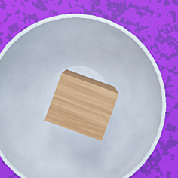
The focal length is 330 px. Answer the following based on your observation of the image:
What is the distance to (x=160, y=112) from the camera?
0.30 m

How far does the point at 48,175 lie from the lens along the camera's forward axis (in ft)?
1.07

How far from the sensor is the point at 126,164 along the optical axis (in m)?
0.32

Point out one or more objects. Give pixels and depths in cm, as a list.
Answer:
- block (82, 105): 29.4 cm
- bowl (33, 90): 34.7 cm

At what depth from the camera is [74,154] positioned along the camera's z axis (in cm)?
34.6
